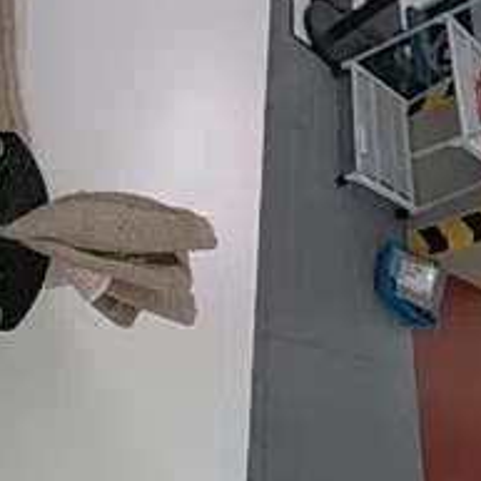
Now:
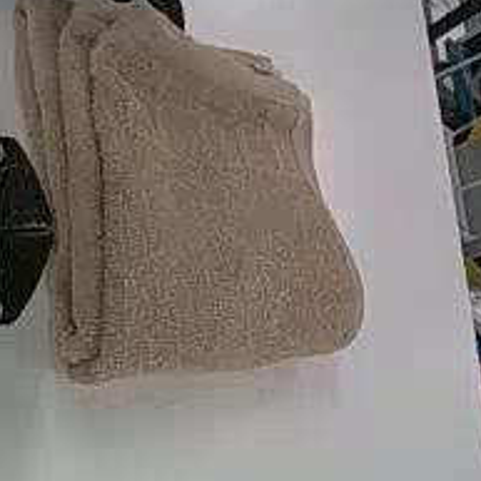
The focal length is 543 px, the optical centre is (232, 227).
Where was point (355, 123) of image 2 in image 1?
[130, 72]
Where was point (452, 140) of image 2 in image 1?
[406, 110]
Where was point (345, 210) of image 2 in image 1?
[89, 163]
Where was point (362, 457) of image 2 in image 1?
[48, 418]
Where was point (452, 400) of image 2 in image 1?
[200, 363]
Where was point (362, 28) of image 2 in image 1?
out of view
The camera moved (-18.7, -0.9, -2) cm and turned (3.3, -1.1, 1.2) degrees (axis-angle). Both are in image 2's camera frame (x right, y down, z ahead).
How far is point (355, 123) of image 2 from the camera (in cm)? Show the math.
In image 1: (130, 72)
Lens distortion: small
With the camera's turn undone = (130, 72) rotated by (-3.3, 1.1, -1.2) degrees = (139, 108)
Parallax in x = 139 - 355 = -216 px
Pixels from centre = 139 - 232 = -93 px
Depth = (focal length * move right - pixels from centre * move ahead) / parallax = (543 * (-18.7) - (-93) * (-2)) / (-216) = (-10154.1 - 186) / (-216) = -10340.1 / (-216) = 47.9 cm
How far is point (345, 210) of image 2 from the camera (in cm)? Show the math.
In image 1: (89, 163)
Lens distortion: small
With the camera's turn undone = (89, 163) rotated by (-3.3, 1.1, -1.2) degrees = (100, 198)
Parallax in x = 100 - 345 = -245 px
Pixels from centre = 100 - 232 = -132 px
Depth = (focal length * move right - pixels from centre * move ahead) / parallax = (543 * (-18.7) - (-132) * (-2)) / (-245) = (-10154.1 - 264) / (-245) = -10418.1 / (-245) = 42.5 cm
